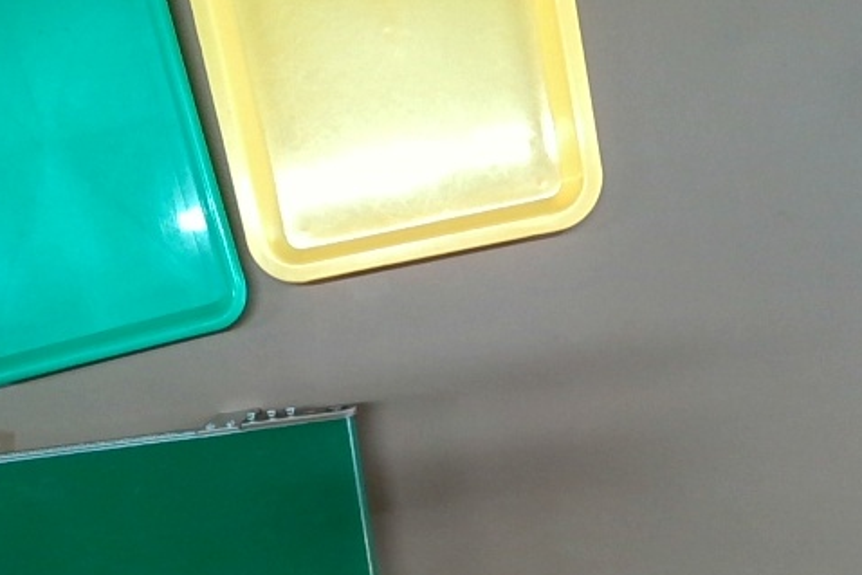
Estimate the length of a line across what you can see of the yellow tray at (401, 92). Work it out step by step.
Physical size ≈ 26.4 cm
Opposite edges: (219, 113), (580, 55)
Size in the image = √((580 − 219)² + (113 − 55)²) = 366 px
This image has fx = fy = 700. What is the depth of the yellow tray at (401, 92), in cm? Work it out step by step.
Depth = focal length × physical size ÷ size in the image = 700 × 26.4 ÷ 366 = 50.5 cm
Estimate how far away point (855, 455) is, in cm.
55.9
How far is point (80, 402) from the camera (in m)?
0.57
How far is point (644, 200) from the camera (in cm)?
53.1
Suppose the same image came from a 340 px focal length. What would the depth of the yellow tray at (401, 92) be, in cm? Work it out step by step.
Depth = focal length × physical size ÷ size in the image = 340 × 26.4 ÷ 366 = 24.5 cm
